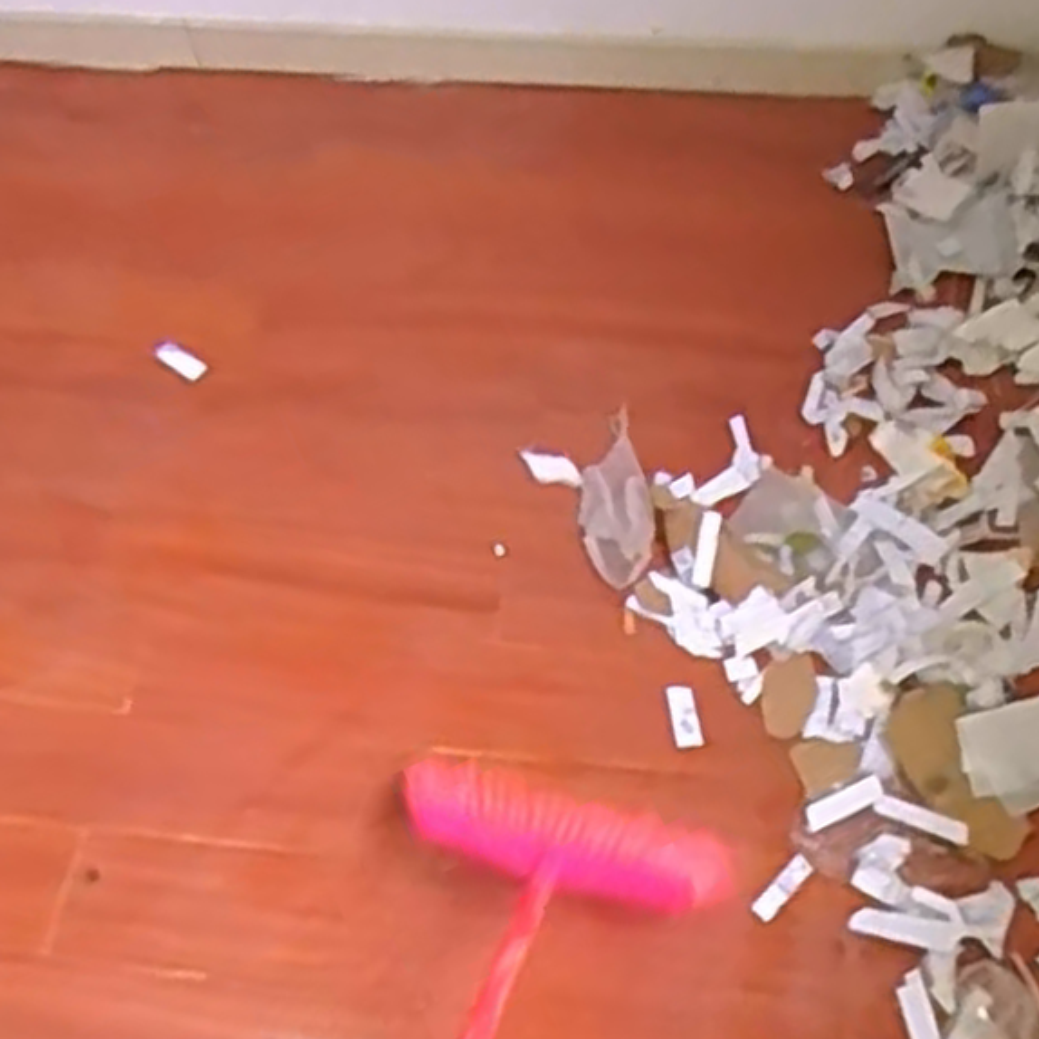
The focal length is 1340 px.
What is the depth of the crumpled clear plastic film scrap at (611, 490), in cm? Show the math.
Opposite edges: (616, 415), (636, 582)
Physical size ≈ 19.8 cm
Size in pixels = √((636 − 616)² + (582 − 415)²) = 168 px
Distance = focal length × physical size / size in pixels = 1340 × 19.8 / 168 = 157.9 cm
